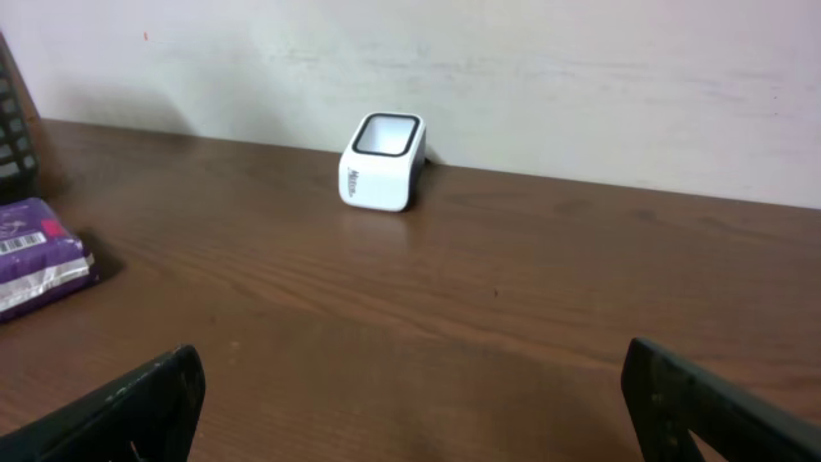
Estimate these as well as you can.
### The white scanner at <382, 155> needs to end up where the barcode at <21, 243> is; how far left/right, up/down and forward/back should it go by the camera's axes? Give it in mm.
Left 308 mm, down 97 mm, back 125 mm

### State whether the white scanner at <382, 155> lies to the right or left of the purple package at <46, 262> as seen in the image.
Right

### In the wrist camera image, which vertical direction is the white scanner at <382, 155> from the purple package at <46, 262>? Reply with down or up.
Up

